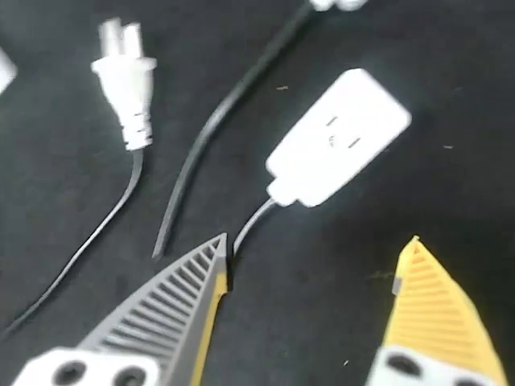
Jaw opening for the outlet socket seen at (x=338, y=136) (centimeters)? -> Something like 3.1 cm.
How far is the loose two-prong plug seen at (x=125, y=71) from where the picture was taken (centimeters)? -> The depth is 15.9 cm.
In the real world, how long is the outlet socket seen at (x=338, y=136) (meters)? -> About 0.064 m, I think.
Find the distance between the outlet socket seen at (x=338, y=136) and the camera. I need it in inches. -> It's roughly 5.6 in from the lens.
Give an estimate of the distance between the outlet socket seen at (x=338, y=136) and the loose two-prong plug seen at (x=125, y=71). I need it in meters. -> About 0.095 m, straight-line.
